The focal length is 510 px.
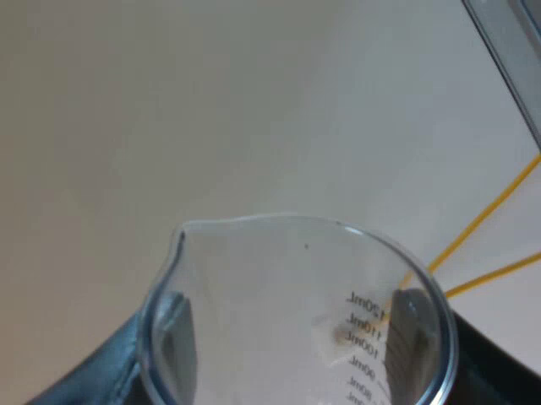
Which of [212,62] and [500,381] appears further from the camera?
[212,62]

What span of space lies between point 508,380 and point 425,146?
1.987 ft

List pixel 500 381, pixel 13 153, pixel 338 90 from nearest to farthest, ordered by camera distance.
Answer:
pixel 500 381 → pixel 13 153 → pixel 338 90

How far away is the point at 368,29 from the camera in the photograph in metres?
0.634

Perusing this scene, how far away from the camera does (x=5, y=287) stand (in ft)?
1.855

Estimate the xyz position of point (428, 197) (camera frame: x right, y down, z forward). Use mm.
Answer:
(194, -23, 659)

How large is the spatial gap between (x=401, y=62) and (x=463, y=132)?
120mm

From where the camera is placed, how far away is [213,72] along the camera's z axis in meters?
0.598

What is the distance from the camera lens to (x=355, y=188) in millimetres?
640

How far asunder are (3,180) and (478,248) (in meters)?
0.553

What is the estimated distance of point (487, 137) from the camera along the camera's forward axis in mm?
667

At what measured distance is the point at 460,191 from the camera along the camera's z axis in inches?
26.19

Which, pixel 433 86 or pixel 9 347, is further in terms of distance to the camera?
pixel 433 86

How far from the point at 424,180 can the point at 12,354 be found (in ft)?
1.730

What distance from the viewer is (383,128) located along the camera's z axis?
64.3 centimetres

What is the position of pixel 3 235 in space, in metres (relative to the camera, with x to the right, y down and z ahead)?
(-0.297, 0.022, 0.562)

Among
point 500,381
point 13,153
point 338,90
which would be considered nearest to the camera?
point 500,381

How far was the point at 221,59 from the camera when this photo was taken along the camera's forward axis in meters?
0.599

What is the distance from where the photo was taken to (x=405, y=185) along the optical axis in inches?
25.68

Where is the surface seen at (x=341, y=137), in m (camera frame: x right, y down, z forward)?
(0.079, -0.097, 0.633)

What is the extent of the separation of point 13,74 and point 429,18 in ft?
1.618

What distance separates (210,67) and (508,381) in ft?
1.855
